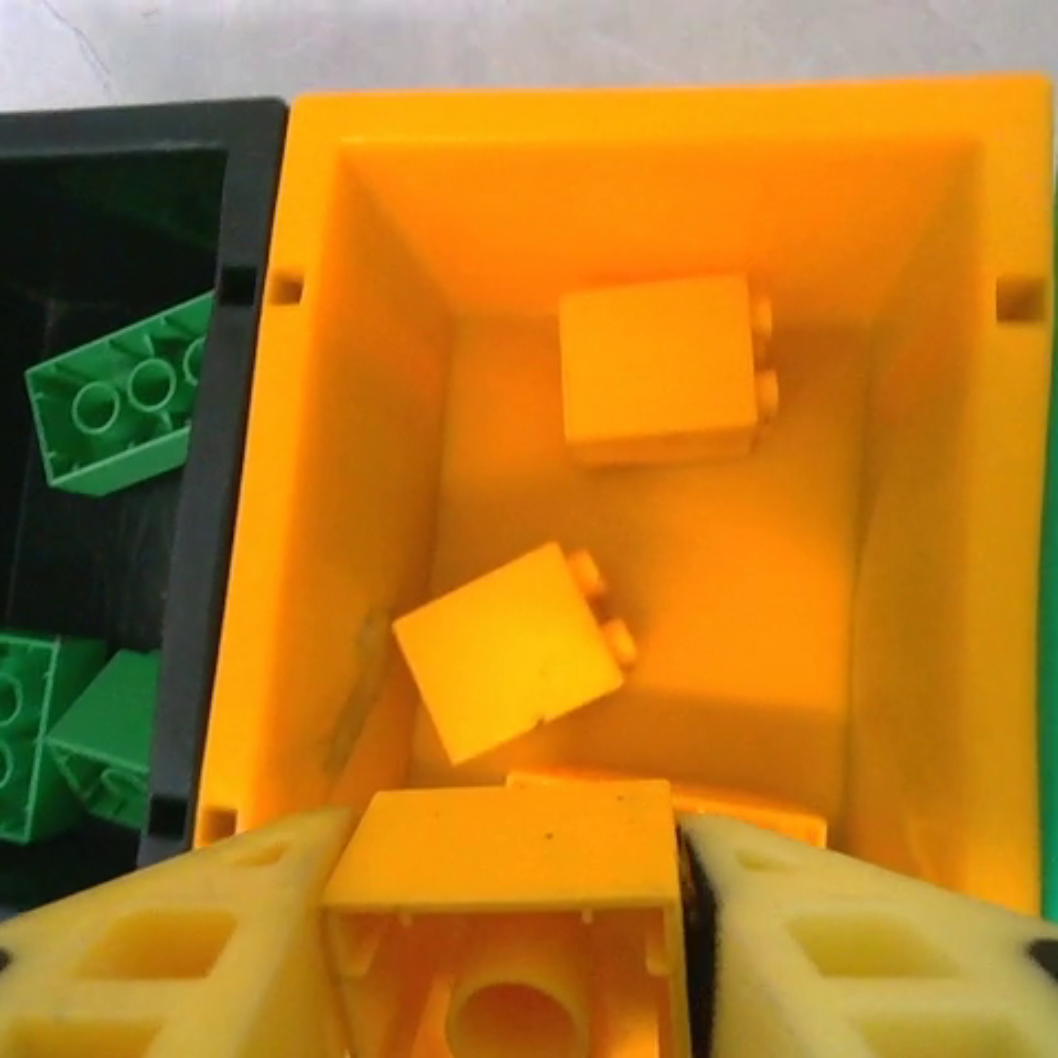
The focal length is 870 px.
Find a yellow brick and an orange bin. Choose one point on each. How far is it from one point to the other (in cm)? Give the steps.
Yellow brick: at (508, 651), depth ≈ 17.4 cm
Orange bin: at (823, 589), depth ≈ 19.1 cm
Difference in the image plane ≈ 7.1 cm
Depth difference = 19.1 - 17.4 = 1.7 cm
Total distance = √(difference in the image plane² + depth difference²) = √(7.1² + 1.7²) = 7.3 cm
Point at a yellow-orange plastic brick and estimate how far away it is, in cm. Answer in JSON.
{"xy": [503, 920], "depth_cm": 8.0}
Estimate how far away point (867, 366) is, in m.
0.191
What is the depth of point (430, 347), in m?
0.198
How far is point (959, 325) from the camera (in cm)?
13.0
